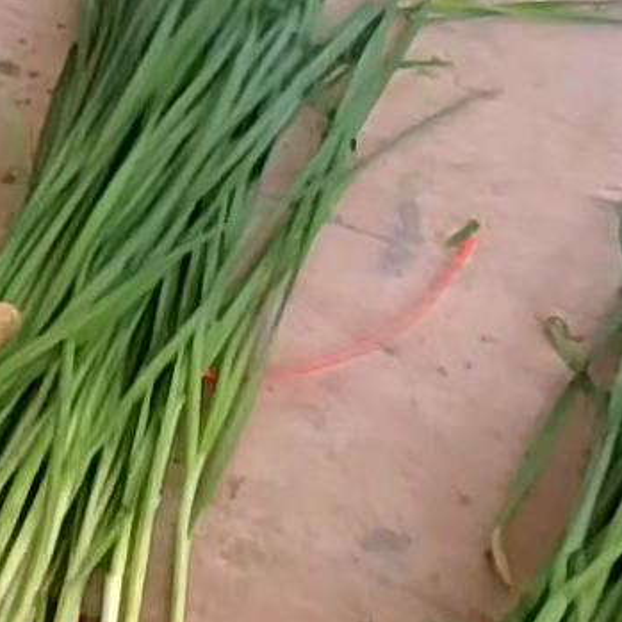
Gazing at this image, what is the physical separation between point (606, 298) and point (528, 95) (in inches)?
4.86

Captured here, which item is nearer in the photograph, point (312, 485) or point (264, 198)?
point (312, 485)

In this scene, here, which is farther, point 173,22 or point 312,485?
point 173,22

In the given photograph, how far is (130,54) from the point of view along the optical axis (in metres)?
0.488

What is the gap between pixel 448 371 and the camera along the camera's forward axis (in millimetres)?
475

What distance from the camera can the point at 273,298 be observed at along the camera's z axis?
0.477 meters

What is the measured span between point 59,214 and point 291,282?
0.105 m

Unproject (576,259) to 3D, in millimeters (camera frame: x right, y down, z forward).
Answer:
(119, -24, 510)

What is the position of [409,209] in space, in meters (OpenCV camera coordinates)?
(0.045, -0.048, 0.518)

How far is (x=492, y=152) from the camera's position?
542 millimetres

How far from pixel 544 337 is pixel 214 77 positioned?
18.3 cm

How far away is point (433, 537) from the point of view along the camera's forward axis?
43.4cm

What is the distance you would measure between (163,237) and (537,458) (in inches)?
6.85

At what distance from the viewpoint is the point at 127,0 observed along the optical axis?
522 mm

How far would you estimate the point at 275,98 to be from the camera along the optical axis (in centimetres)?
51.2

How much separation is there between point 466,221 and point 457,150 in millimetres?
45

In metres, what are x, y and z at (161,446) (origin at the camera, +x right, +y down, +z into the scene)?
(-0.057, 0.051, 0.423)

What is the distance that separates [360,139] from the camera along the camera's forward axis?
53.5cm

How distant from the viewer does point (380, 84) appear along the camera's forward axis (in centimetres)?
55.8

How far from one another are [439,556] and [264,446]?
0.077 meters
